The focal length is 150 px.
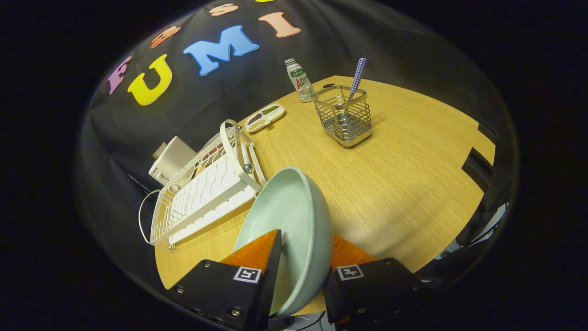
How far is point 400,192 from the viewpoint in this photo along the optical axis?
15.9 centimetres

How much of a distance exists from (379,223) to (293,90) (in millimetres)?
852

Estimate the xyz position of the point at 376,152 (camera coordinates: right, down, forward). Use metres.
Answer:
(0.128, -0.035, 0.219)

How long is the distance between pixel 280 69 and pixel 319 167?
0.753 m

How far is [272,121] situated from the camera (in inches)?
18.49

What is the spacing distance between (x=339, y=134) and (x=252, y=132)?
33.1 centimetres

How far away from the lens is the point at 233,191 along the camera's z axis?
8.09 inches

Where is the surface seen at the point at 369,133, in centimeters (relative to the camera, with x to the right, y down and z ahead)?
(12.7, -7.7, 23.8)

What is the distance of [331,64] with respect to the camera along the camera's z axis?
26.87 inches

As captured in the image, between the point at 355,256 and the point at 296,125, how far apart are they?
0.379m

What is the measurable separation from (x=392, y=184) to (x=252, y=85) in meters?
0.803

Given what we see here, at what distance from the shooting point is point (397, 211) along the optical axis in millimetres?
146

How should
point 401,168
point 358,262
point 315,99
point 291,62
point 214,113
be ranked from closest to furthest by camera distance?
point 358,262 < point 401,168 < point 315,99 < point 291,62 < point 214,113

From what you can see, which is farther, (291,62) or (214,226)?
(291,62)

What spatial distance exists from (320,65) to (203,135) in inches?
32.27

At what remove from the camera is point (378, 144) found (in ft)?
0.753

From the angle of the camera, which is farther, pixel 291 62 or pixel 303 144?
pixel 291 62

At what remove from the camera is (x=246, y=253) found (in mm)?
89

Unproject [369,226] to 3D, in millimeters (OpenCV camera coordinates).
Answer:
(83, 73, 151)

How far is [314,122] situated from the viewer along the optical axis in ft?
1.186

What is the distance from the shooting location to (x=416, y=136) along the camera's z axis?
206mm

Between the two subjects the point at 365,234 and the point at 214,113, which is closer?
the point at 365,234

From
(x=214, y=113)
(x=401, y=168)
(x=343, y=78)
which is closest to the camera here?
(x=401, y=168)
